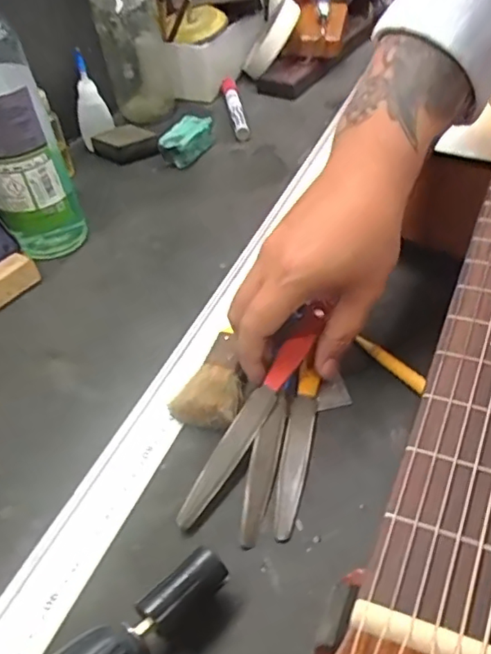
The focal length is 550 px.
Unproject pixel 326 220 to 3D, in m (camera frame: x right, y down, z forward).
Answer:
(0.048, -0.057, 0.331)

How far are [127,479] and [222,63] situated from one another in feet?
1.937

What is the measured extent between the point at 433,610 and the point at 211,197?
481 mm

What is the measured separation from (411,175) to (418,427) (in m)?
0.189

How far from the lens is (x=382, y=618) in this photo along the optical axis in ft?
0.483

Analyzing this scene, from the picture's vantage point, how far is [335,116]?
2.192ft

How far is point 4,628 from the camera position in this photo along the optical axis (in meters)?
0.259

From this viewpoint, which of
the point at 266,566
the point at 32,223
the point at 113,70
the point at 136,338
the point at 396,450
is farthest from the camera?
the point at 113,70

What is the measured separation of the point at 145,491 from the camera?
31.7 centimetres

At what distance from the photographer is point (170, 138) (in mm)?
619

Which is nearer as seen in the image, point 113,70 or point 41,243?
point 41,243

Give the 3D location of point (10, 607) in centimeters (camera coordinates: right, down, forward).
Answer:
(-11.8, 14.2, 26.6)

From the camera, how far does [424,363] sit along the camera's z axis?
36.8 cm

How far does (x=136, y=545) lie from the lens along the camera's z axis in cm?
29.2

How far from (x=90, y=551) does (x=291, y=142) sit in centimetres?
49.5

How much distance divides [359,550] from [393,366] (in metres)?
0.140

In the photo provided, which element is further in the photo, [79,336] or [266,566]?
[79,336]

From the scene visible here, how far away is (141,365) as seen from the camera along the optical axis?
1.295 ft

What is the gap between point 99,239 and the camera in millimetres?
529

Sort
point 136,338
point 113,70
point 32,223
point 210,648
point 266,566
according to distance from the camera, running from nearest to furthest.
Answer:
point 210,648, point 266,566, point 136,338, point 32,223, point 113,70

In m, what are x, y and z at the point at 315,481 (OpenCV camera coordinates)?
(0.042, 0.093, 0.314)

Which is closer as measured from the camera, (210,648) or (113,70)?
(210,648)

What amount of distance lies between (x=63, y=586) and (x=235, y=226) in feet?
1.130
